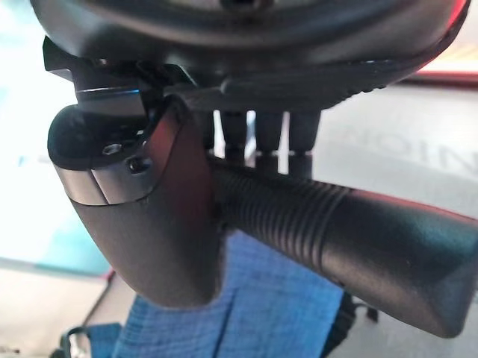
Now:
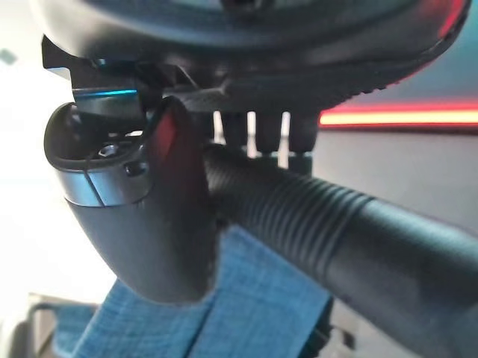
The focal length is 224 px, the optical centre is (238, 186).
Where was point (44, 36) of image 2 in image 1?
on the gripper
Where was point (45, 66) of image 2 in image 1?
on the gripper
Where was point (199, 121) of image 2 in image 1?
on the gripper
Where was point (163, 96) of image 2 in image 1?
on the gripper
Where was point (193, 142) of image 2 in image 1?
on the gripper
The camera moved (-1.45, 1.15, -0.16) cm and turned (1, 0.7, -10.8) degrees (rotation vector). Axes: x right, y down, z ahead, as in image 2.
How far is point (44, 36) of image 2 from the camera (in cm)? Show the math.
Same point in image 1: it moves with the camera, so can't triangulate
Estimated depth ≈ 6.0 cm
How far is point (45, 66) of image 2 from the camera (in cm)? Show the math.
Same point in image 1: it moves with the camera, so can't triangulate
Estimated depth ≈ 6.0 cm
